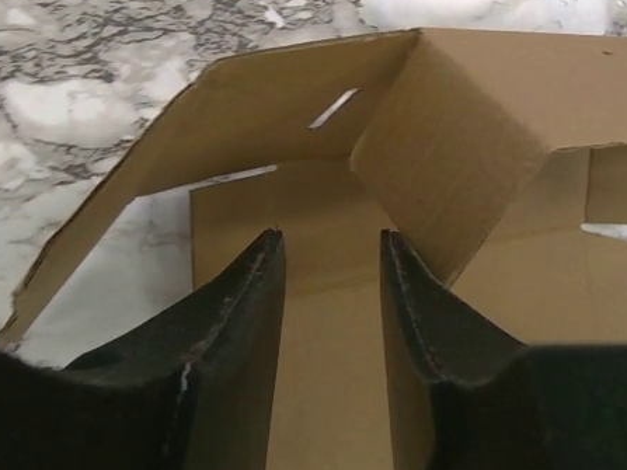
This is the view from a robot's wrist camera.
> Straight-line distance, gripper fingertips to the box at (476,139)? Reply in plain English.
The gap is 4.4 cm.
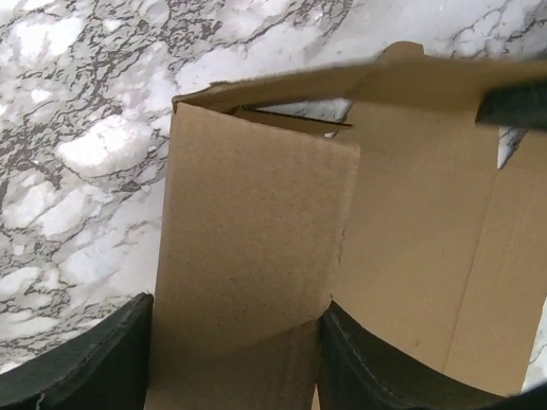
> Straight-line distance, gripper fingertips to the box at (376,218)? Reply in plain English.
The gap is 10.5 cm.
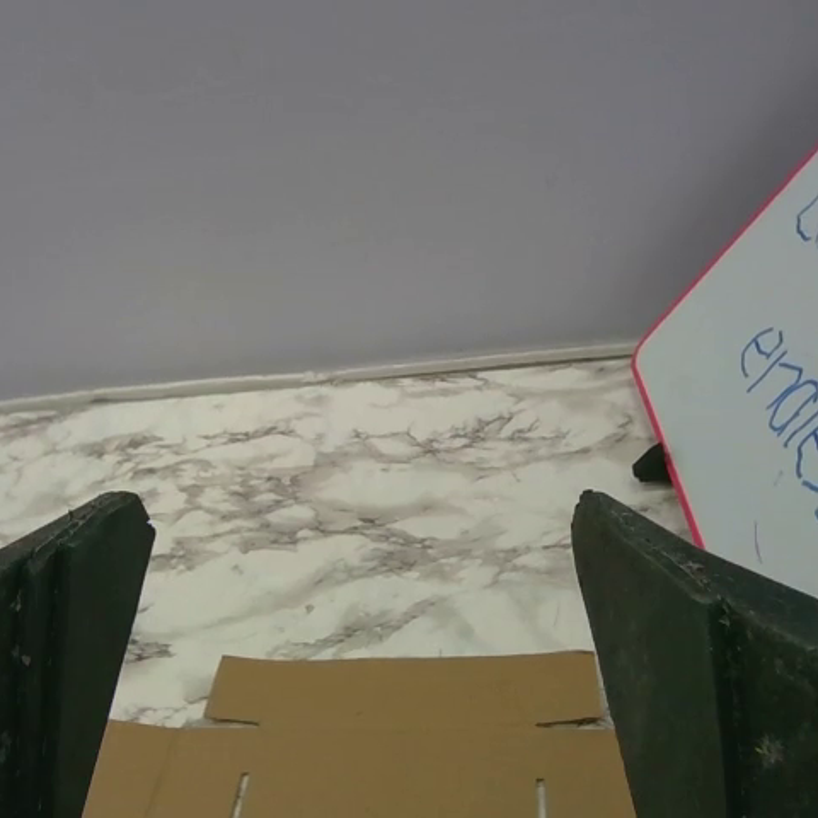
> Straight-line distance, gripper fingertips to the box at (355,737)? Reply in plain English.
The gap is 35.3 cm.
